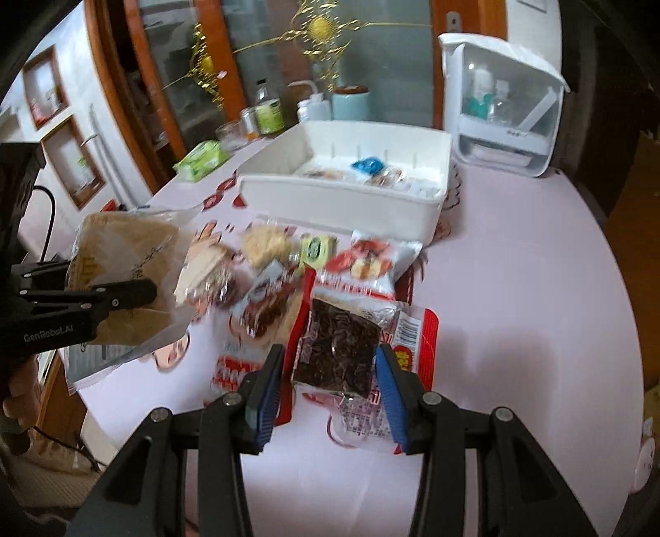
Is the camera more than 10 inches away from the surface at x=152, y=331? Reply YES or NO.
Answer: NO
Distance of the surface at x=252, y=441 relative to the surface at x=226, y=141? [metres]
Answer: 0.792 metres
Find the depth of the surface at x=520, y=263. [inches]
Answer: That's 10.7 inches.
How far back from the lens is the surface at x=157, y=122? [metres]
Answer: About 0.962 metres from the camera.
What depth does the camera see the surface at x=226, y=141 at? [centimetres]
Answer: Estimated at 62.7 centimetres.
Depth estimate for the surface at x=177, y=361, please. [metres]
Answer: I'd estimate 0.254 metres.
